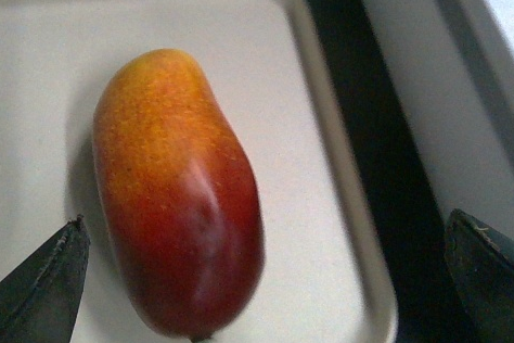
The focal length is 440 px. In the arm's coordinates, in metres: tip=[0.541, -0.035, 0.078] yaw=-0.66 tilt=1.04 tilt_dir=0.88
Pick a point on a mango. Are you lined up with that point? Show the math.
Mango: at (176, 194)
Going straight down, the gripper lands at: (242, 285)
Offset right in the picture ≈ -0.023 m
Offset up in the picture ≈ 0.029 m
Picture right, in the arm's axes = (cos(yaw), sin(yaw)) = (cos(-0.66), sin(-0.66)) = (0.790, -0.613)
Picture up, in the arm's axes = (-sin(yaw), cos(yaw)) = (0.613, 0.790)
Move = offset right · picture right + offset up · picture up = -0.023 · (0.790, -0.613) + 0.029 · (0.613, 0.790) = (0.000, 0.037) m
New position = tip + move = (0.541, -0.035) + (0.000, 0.037) = (0.541, 0.002) m
Length of the move = √(0.000² + 0.037²) = 0.037 m
Lined up (within 0.02 m)? 0.037 ≥ 0.02, so no
